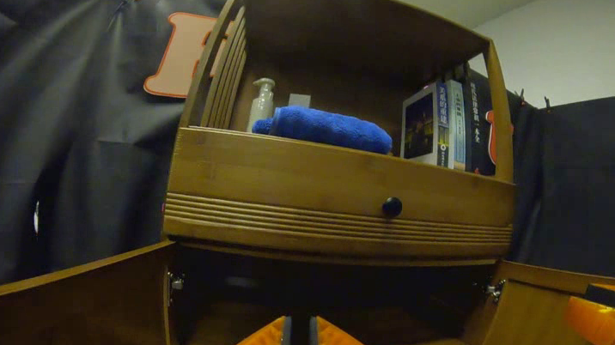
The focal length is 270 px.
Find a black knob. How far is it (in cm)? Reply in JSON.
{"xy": [392, 206], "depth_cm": 31.8}
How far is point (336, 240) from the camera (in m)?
0.316
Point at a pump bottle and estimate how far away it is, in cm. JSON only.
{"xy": [262, 104], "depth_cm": 53.4}
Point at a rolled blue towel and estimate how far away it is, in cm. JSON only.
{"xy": [325, 128], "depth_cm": 34.7}
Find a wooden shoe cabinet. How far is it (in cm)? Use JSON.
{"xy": [340, 180], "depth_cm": 32.2}
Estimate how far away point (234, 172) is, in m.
0.305
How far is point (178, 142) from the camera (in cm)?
29.6
